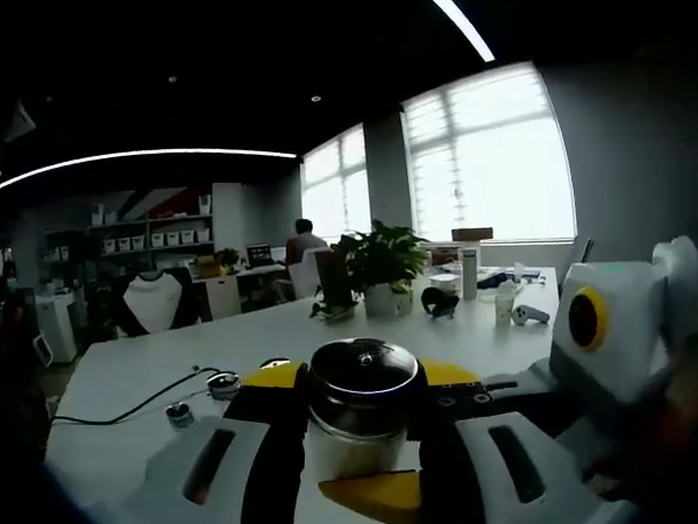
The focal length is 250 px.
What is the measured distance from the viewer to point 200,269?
252.8 centimetres

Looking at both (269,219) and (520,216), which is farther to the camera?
(269,219)

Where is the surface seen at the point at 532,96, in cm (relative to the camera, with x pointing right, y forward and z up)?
(165.0, 136.2, 151.0)

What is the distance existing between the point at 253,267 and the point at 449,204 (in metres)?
2.545

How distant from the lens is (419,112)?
2342mm

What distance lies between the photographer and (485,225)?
2.043 m

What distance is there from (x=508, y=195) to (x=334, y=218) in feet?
8.308

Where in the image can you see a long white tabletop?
(157, 368)

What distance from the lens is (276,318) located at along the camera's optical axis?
0.987 metres

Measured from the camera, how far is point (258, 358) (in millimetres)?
620

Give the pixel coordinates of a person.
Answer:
(298, 242)

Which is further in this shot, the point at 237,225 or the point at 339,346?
the point at 237,225

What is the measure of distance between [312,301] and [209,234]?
405.7cm

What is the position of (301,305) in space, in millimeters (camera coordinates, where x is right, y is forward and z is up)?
(-232, 1176, -214)

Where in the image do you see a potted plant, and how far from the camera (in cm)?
[383, 267], 90.4 cm

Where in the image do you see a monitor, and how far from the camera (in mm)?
(260, 256), 3221 mm

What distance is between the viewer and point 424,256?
92.4 cm

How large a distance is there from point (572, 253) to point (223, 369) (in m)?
2.354

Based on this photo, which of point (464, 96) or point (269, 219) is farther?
point (269, 219)

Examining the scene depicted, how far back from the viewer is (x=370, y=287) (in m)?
0.919

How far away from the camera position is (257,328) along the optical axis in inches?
34.11
